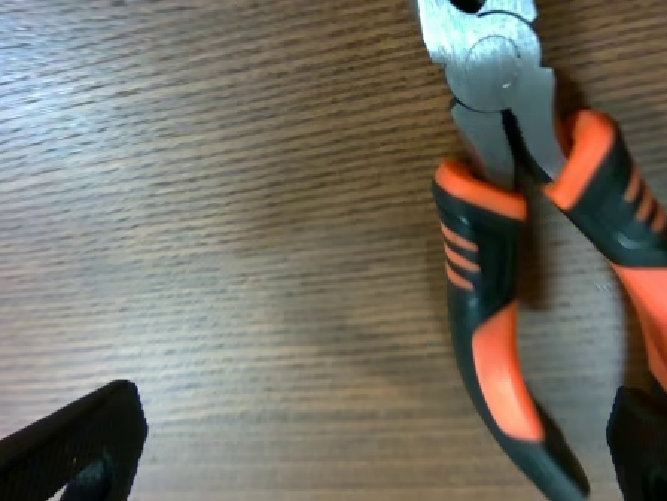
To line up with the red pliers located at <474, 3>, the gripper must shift right.
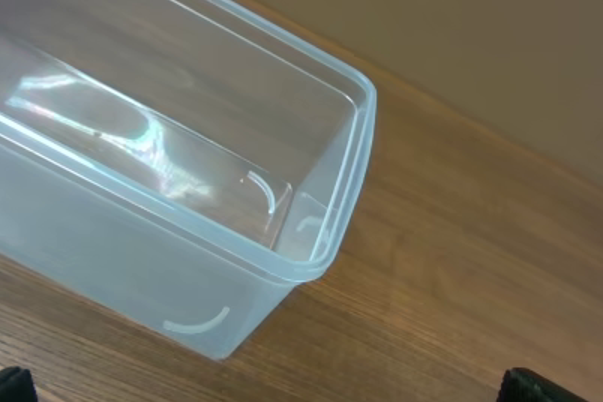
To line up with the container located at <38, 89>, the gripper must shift left.
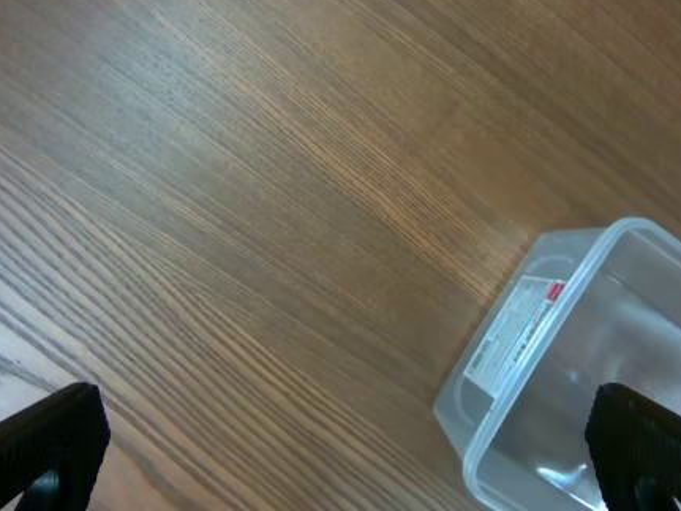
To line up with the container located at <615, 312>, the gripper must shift right.
